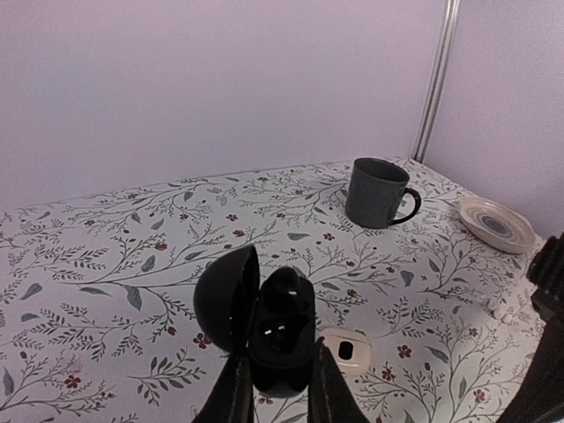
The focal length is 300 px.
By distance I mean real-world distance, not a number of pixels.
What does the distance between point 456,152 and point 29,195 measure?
0.980m

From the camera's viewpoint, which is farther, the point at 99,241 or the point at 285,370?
the point at 99,241

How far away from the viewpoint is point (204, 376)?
0.724 feet

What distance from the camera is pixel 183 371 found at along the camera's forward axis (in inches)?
8.72

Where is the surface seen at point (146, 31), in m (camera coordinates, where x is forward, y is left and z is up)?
(0.362, 0.196, 0.261)

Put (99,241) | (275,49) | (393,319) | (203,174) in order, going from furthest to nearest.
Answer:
(203,174), (275,49), (99,241), (393,319)

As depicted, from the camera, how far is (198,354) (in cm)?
23.9

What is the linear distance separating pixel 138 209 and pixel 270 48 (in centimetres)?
34.6

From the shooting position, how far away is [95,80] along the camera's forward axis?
360 mm

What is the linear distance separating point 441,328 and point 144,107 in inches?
20.05

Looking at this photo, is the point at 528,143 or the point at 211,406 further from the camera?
the point at 528,143

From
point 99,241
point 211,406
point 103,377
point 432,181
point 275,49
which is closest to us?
point 211,406

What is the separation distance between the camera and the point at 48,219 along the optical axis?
1.192 ft

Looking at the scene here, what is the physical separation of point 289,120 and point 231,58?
0.567 feet

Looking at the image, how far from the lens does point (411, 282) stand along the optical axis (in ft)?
1.165

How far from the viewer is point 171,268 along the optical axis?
328mm

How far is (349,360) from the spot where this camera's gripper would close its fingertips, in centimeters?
16.5

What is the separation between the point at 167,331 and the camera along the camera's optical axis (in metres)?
0.253

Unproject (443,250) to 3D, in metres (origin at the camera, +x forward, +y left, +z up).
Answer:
(0.424, -0.260, -0.068)

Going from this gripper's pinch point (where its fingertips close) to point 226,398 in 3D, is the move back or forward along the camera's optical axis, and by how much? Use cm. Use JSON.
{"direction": "back", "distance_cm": 2.8}

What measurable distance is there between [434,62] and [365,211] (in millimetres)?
570

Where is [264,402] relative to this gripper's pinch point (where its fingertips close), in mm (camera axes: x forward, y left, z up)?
(114, 12, -105)

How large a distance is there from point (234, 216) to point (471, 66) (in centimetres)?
72.1

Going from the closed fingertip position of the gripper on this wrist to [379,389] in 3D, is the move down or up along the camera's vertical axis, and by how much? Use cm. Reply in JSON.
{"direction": "down", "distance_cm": 11.0}

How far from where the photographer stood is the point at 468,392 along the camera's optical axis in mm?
214

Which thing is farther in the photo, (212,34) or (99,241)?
(212,34)

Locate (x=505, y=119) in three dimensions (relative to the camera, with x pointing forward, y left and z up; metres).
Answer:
(0.582, -0.564, 0.221)
